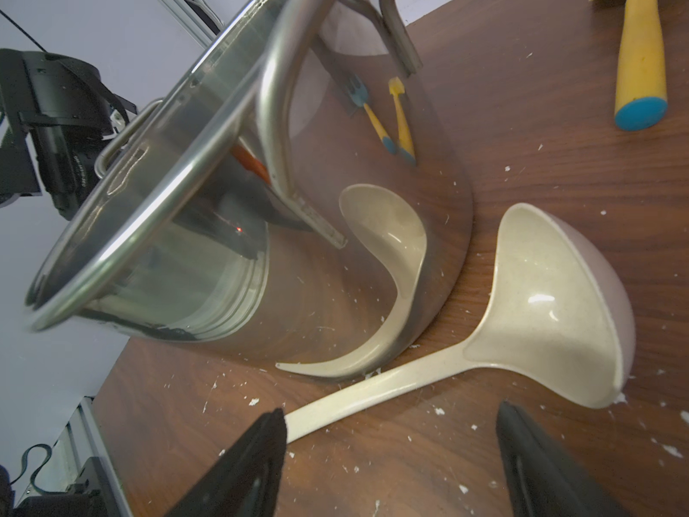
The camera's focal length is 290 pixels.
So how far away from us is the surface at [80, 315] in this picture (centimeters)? 12.3
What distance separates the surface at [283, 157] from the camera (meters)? 0.103
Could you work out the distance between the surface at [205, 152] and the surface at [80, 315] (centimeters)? 8.0
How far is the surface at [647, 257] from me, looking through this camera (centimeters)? 13.6
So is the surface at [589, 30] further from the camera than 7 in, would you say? Yes
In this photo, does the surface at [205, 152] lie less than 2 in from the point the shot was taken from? No
